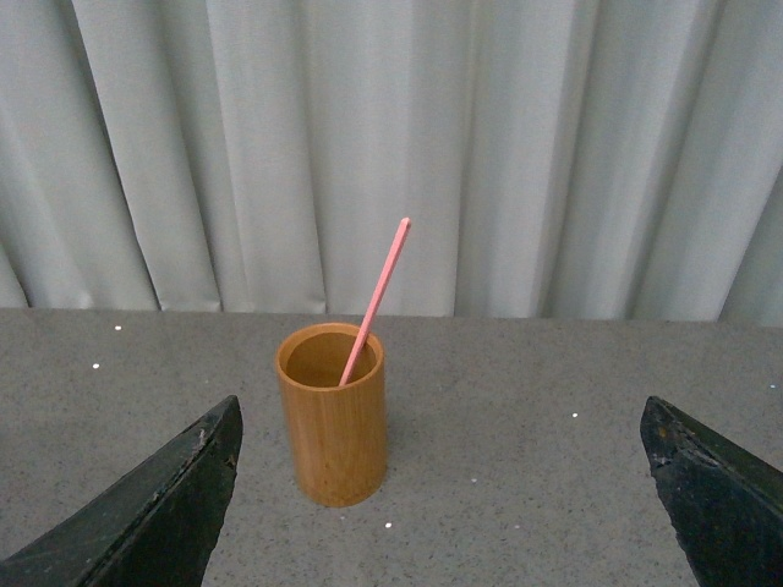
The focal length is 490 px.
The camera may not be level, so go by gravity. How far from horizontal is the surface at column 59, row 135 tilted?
about 90°

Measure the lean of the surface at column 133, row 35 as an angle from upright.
about 1°

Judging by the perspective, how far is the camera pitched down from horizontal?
about 31°

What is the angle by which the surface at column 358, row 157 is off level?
about 90°

